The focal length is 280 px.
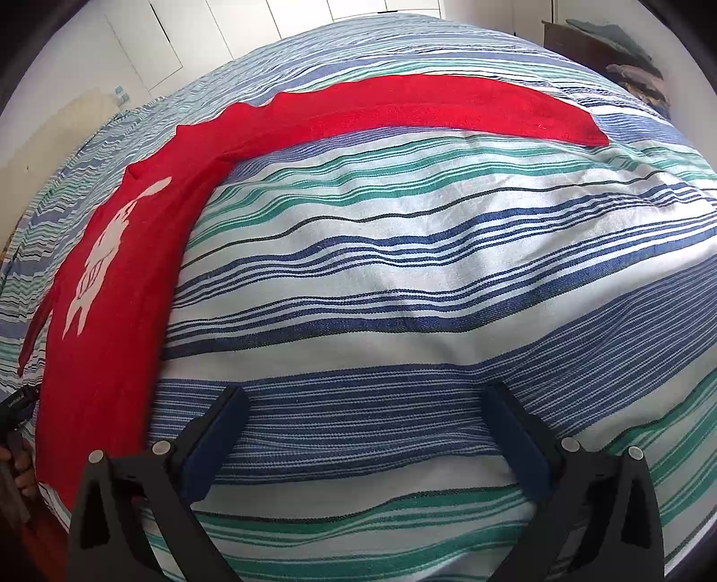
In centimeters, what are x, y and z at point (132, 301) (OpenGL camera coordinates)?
(-15.8, 0.5, -14.1)

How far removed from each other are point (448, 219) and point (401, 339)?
6.2cm

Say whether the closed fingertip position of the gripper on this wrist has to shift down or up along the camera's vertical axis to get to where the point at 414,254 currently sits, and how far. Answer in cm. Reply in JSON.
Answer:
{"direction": "up", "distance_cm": 6.1}

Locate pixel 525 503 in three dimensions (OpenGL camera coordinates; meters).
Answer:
(0.054, -0.064, -0.062)

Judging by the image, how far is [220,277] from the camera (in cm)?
13.3

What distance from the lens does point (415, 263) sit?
0.119 meters

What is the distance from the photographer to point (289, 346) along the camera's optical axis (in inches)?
4.41

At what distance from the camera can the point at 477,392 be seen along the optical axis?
0.095m

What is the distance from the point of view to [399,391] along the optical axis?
9.8 cm

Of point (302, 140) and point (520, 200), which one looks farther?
point (302, 140)

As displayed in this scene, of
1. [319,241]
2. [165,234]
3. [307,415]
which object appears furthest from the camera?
[165,234]

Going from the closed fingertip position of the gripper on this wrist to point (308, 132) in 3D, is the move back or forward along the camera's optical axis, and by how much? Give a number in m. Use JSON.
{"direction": "forward", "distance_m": 0.056}

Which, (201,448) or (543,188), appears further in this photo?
(543,188)

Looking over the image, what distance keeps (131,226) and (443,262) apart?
0.966 feet

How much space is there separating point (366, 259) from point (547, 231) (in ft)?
0.292

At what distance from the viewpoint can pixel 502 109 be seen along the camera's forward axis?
158 millimetres

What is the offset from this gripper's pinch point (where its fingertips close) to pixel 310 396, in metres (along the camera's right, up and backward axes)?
(-0.021, 0.003, 0.027)

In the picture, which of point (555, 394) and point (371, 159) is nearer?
point (555, 394)

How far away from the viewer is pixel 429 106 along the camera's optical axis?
165 millimetres

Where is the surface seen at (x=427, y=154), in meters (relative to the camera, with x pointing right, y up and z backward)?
(0.038, 0.092, -0.143)

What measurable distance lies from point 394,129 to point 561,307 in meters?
0.157

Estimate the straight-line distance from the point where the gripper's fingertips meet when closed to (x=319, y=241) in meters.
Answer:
0.073

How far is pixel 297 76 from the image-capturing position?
0.296 metres

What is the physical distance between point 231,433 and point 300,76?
44.2cm

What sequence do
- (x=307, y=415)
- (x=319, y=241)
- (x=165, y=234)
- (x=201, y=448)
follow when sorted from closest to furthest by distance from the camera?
(x=201, y=448) < (x=307, y=415) < (x=319, y=241) < (x=165, y=234)

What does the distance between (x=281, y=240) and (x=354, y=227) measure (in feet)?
0.125

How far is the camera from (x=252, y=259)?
13.2 centimetres
